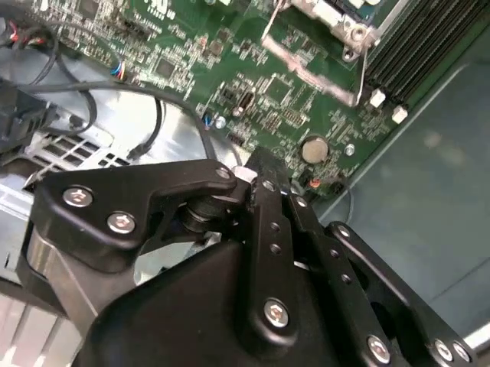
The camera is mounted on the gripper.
(1) Which vertical direction in the frame gets the round coin battery over to the green motherboard at pixel (x=253, y=84)?
Solution: up
(2) Looking at this image, is the round coin battery narrow enough for a gripper whose fingers open to 5 cm? Write 1 for yes and 0 for no.
Solution: 1
